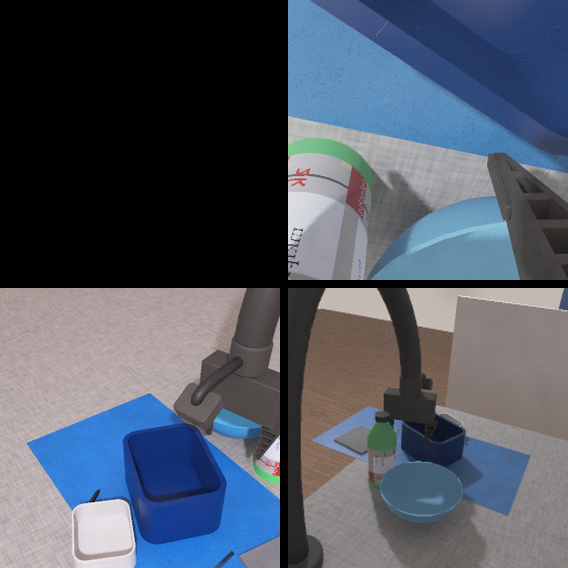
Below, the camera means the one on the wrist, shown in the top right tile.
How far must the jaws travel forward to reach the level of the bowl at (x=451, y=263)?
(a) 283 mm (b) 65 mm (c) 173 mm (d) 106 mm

(b)

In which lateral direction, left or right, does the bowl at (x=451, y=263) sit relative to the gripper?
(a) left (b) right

(b)

